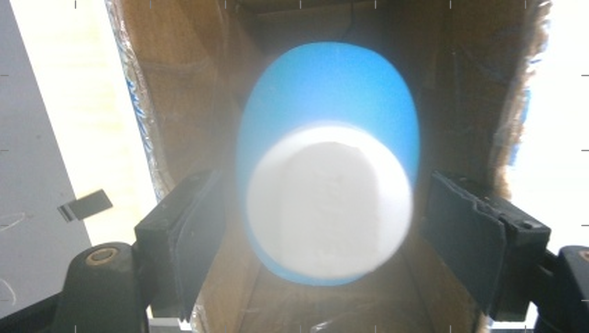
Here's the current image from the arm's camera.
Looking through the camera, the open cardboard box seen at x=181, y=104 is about 10.2 cm away.
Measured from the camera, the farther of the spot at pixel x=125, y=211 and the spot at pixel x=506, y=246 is the spot at pixel x=125, y=211.
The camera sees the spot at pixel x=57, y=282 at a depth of 115.2 cm.
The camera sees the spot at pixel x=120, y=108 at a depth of 26.6 cm.
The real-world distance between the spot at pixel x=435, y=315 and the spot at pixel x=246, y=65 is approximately 16.0 cm.
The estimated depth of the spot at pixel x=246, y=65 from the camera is 17.7 cm.
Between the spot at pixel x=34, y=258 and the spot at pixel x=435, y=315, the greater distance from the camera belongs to the spot at pixel x=34, y=258.
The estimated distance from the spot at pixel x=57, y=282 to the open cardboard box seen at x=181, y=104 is 144.5 cm.
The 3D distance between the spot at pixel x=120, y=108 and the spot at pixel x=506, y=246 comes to 29.2 cm.
